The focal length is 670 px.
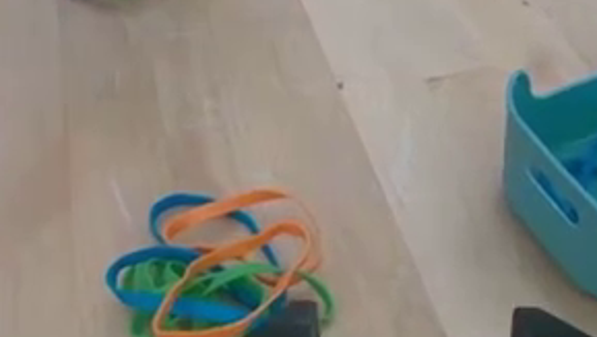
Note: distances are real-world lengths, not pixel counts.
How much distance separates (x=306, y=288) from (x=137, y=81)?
0.522ft

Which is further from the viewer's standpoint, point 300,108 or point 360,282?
point 300,108

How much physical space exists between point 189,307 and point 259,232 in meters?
0.06

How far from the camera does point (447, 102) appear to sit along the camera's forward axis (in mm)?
354

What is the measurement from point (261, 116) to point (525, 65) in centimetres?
15.1

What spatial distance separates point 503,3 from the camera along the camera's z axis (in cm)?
40.9

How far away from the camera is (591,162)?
0.31 m

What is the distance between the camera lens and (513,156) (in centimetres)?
27.8

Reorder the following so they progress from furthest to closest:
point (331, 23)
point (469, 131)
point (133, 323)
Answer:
point (331, 23) → point (469, 131) → point (133, 323)

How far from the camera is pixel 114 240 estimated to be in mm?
302

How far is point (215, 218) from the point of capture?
307 mm

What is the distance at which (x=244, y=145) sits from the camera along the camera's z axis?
0.34 m

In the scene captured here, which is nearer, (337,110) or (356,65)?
(337,110)

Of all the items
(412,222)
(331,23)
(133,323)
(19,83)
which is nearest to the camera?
(133,323)

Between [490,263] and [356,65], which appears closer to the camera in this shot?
[490,263]

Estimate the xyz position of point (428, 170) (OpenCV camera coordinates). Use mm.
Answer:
(64, 1, 322)

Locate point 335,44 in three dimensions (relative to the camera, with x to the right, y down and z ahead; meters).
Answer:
(0.022, -0.070, 0.387)

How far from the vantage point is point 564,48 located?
14.95 inches

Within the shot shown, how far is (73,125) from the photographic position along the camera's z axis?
351 millimetres

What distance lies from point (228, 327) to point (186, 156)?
11.2cm

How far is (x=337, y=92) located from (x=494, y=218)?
0.11m

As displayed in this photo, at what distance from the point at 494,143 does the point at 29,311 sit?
8.90 inches

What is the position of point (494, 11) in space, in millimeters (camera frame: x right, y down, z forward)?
(120, -95, 405)
